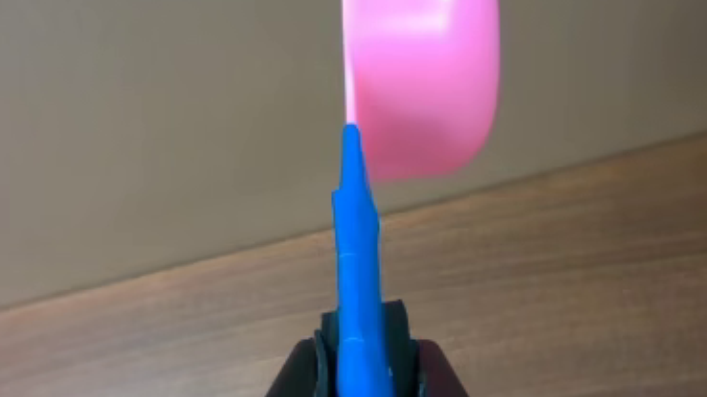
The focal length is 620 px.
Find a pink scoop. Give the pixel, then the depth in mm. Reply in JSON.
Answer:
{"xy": [420, 27], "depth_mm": 128}

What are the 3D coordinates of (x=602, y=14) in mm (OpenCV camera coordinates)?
(204, -151, 490)

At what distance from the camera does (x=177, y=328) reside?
2.213 feet

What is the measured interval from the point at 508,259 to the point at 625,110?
0.178m

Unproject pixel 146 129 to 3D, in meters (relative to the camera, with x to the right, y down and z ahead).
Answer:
(-0.192, -0.065, 0.580)

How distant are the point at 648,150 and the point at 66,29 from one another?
542mm

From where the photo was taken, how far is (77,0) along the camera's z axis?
1.573 ft

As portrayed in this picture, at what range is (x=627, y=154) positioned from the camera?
0.607 m

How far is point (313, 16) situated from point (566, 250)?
30.8 cm

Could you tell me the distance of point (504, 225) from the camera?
608 millimetres

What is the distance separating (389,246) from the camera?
0.643 meters

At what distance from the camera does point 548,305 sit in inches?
21.34

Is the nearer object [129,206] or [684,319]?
[684,319]

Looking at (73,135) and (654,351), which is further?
(73,135)

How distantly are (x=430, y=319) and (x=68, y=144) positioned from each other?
377 millimetres

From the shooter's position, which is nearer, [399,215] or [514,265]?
[514,265]

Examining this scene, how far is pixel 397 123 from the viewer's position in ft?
0.441

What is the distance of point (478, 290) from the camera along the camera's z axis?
1.888 feet
